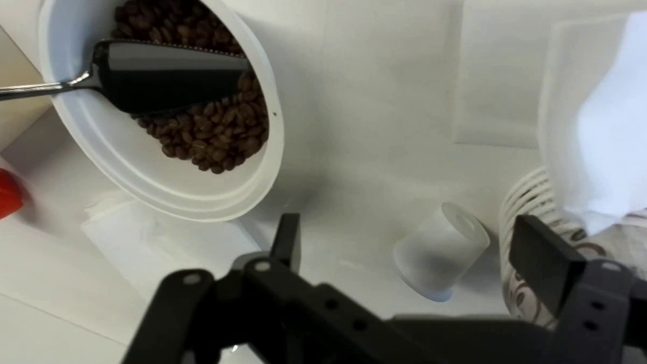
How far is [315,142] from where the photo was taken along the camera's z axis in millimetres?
272

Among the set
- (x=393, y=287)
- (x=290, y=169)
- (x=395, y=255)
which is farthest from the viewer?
(x=393, y=287)

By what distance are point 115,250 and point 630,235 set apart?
39.7 cm

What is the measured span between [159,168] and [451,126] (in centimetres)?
20.0

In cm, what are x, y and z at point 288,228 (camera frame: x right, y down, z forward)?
(-1.2, 1.7, 14.1)

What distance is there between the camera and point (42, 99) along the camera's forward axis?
316mm

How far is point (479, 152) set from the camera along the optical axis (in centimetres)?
23.7

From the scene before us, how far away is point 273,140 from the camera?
0.215 m

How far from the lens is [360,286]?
332 millimetres

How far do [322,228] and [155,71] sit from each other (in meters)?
0.161

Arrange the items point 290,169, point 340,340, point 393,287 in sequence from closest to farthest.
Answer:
point 340,340, point 290,169, point 393,287

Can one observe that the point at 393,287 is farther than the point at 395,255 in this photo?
Yes

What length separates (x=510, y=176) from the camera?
0.238 metres

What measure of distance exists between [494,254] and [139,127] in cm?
26.6

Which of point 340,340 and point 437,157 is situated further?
point 437,157

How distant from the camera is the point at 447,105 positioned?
228mm

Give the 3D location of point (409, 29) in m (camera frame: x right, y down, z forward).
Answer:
(0.047, -0.083, 0.214)

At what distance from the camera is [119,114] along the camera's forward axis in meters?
0.272

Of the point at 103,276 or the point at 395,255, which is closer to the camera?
the point at 395,255

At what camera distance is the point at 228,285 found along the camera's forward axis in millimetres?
114

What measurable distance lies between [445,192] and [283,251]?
0.535 feet

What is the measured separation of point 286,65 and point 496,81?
12.4cm

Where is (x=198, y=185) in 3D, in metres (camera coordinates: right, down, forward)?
(-0.088, 0.002, 0.277)
